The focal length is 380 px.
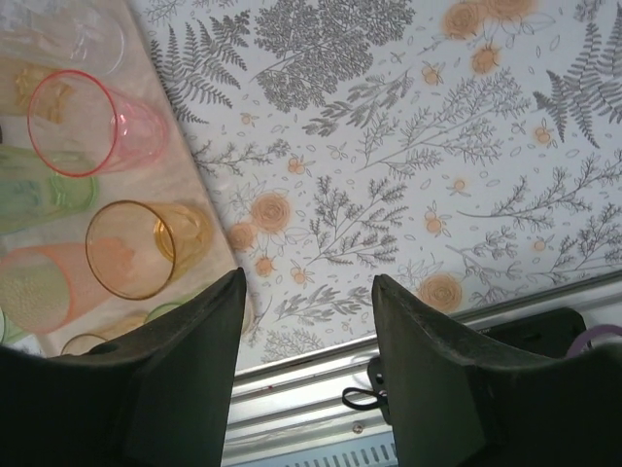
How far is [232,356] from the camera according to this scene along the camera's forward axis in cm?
12.6

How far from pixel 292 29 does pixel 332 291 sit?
0.251 m

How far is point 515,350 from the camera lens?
0.076 meters

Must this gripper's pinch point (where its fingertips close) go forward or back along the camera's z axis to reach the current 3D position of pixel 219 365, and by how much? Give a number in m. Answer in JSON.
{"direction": "back", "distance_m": 0.041}

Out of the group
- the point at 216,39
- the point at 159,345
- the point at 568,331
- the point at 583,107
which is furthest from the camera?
the point at 216,39

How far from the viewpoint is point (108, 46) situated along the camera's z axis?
1.251 feet

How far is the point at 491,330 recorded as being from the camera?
1.163 feet

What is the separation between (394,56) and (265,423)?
0.394 meters

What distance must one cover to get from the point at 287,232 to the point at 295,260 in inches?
1.16

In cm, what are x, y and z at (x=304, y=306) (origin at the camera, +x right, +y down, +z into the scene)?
(-0.8, 7.6, 38.8)

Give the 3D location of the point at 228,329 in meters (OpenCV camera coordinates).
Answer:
(-0.026, 0.030, 0.120)

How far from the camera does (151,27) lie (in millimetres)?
375

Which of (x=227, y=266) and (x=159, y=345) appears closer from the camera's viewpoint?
(x=159, y=345)

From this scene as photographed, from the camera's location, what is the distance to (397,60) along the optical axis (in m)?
0.339

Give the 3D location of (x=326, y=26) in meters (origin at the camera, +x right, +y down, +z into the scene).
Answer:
(0.012, -0.186, 0.345)

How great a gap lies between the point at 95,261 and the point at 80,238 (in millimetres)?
127

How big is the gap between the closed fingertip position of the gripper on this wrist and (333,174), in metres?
0.228

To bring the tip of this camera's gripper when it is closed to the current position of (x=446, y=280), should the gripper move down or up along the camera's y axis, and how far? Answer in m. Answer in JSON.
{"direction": "down", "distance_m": 0.027}

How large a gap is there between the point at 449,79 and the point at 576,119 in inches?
4.37

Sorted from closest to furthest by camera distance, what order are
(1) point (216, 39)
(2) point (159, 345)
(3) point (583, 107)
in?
(2) point (159, 345)
(3) point (583, 107)
(1) point (216, 39)

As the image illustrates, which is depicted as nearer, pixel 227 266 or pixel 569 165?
pixel 569 165

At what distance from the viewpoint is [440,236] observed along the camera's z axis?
0.354 meters

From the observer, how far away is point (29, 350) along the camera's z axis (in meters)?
0.460

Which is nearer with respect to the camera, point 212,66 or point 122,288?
point 122,288

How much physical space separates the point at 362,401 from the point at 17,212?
36.0 cm

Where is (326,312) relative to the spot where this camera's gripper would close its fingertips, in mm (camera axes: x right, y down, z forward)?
(15, 62, 236)

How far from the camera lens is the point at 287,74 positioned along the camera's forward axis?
14.09 inches
